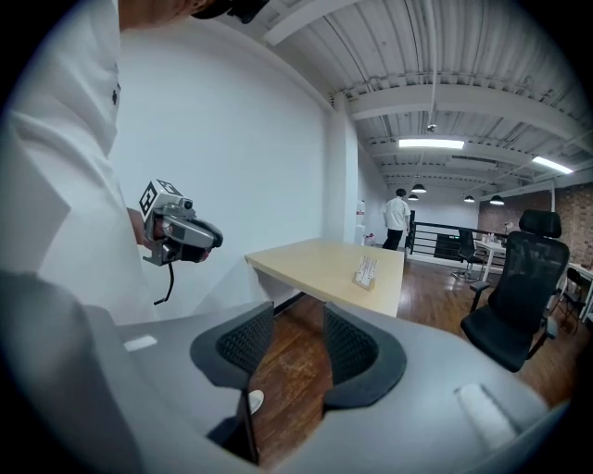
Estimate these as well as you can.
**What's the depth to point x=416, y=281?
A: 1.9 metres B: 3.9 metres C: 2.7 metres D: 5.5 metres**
A

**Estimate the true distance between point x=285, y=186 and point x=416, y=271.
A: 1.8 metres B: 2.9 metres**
B

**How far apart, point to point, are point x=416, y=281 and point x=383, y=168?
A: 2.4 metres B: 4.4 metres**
B

